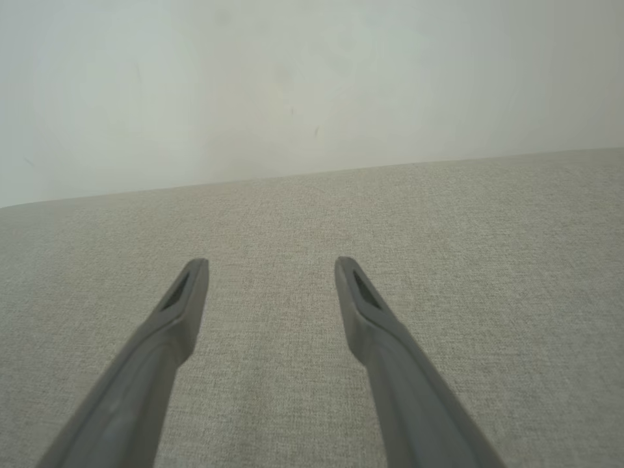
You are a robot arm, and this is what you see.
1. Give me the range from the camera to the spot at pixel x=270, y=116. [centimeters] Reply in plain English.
The distance between the lens and the spot at pixel x=270, y=116 is 47.5 cm.
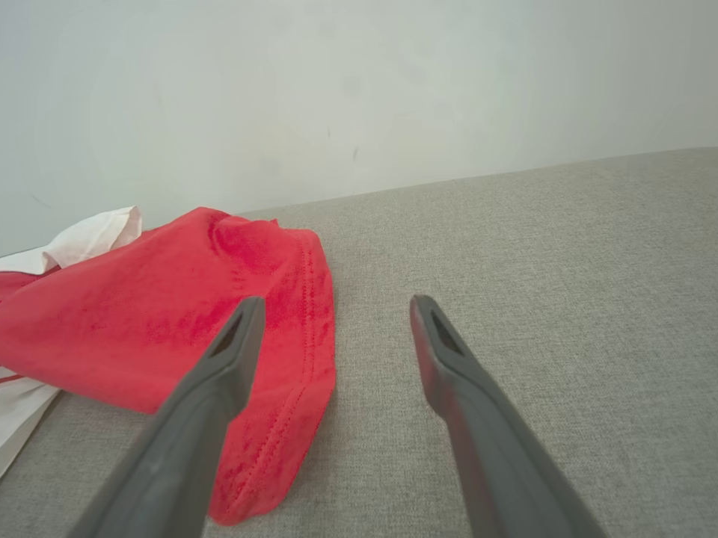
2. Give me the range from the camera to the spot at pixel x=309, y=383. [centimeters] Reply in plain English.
The distance between the lens and the spot at pixel x=309, y=383 is 17.7 cm.
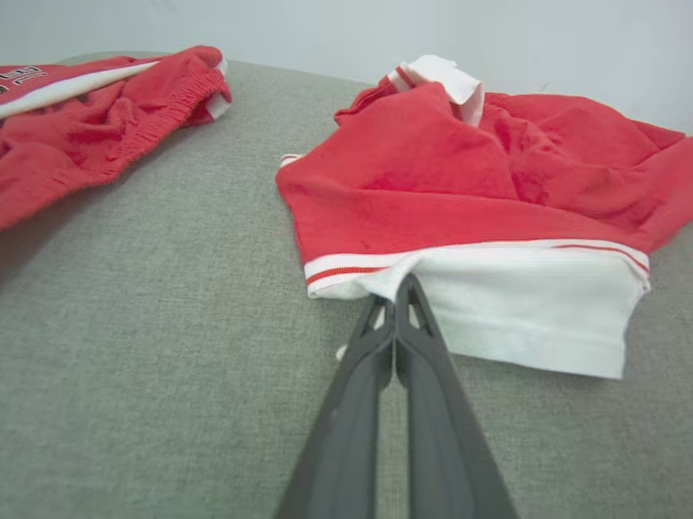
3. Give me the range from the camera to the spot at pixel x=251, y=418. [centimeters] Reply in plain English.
The distance between the lens and the spot at pixel x=251, y=418 is 12.5 cm.
